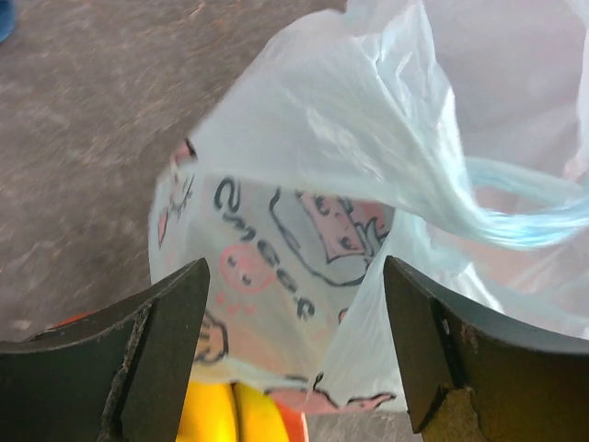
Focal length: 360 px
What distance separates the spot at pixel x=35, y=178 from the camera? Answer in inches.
10.8
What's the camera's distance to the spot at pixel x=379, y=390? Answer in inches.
6.4
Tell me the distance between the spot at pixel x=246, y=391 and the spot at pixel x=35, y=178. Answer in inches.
8.9
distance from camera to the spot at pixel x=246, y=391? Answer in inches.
9.2
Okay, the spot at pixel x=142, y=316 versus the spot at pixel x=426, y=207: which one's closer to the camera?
spot at pixel x=142, y=316
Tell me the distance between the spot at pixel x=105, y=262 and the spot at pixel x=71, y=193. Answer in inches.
2.4
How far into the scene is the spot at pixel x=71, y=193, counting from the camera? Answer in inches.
11.1
